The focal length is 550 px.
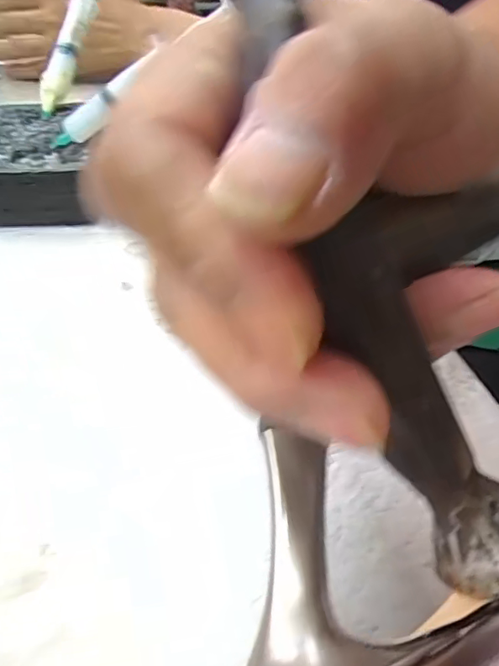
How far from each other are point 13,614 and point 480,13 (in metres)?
0.344

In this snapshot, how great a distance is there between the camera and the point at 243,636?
168 millimetres

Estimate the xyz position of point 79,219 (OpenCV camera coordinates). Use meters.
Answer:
(-0.102, -0.069, 0.332)

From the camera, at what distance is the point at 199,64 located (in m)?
0.117

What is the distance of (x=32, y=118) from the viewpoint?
1.269 feet

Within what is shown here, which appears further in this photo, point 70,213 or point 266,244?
point 70,213

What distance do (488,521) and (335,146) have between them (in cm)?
8.9

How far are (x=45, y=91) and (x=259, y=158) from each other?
14.55 inches

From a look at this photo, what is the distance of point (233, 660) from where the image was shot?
0.536 ft

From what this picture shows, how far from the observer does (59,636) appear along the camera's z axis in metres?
0.162

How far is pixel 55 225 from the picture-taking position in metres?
0.330

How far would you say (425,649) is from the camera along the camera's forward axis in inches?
4.68

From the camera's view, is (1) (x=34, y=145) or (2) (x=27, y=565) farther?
(1) (x=34, y=145)

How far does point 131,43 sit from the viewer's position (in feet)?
1.722

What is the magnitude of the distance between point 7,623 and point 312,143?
0.522 ft

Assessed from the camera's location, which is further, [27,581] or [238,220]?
[27,581]

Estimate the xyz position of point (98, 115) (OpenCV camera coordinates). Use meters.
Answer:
(-0.091, -0.131, 0.329)

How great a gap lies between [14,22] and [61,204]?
1.020ft

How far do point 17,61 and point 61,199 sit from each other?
1.043 ft

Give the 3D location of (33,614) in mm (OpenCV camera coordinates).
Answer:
(-63, 82, 166)

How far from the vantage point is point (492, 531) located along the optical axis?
4.80 inches

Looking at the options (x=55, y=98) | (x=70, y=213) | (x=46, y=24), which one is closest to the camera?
(x=70, y=213)

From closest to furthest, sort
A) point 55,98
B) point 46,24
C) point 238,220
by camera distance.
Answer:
1. point 238,220
2. point 55,98
3. point 46,24
